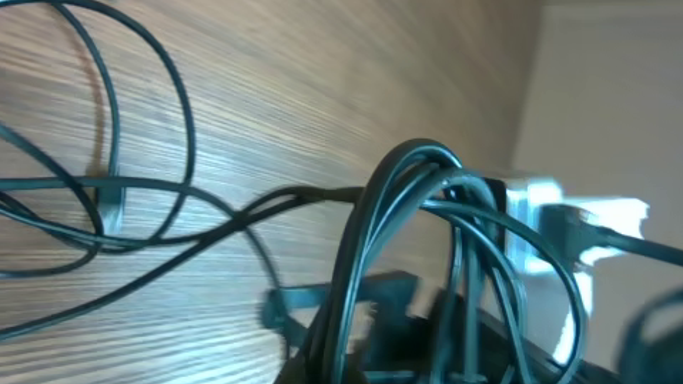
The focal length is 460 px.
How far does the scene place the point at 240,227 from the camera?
32.5 centimetres

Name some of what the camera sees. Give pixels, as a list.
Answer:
- cables (418,174)

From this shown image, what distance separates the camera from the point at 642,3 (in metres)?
0.797

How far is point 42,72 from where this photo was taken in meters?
0.207

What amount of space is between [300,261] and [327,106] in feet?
0.431

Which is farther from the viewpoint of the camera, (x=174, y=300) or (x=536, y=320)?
(x=174, y=300)

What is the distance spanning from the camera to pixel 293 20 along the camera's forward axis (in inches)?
13.25

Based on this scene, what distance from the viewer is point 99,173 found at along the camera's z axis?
23.4 cm

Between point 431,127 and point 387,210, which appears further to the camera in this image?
point 431,127

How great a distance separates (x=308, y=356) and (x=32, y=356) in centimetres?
20.4

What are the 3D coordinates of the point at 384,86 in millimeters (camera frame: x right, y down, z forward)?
(41, -102, 457)

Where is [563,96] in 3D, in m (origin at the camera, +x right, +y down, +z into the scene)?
(0.396, -0.169, 0.845)

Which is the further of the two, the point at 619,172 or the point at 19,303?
the point at 619,172

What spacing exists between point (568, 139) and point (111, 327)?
0.802 m

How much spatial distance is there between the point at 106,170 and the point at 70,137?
0.024m

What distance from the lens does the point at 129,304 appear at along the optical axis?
26.0 cm

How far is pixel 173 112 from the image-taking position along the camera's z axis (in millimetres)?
266

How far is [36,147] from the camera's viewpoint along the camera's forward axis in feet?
0.685
